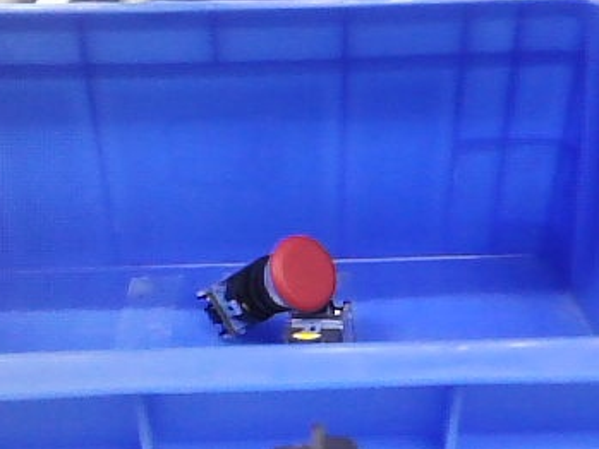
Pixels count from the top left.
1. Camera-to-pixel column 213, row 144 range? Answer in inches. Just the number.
18.8
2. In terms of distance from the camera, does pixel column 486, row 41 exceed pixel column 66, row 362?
Yes
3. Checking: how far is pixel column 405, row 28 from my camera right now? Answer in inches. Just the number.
17.8
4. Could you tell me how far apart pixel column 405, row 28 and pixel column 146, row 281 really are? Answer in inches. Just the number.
8.1
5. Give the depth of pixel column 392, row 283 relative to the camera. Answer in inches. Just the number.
19.6
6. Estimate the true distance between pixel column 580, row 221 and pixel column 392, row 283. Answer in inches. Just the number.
4.4
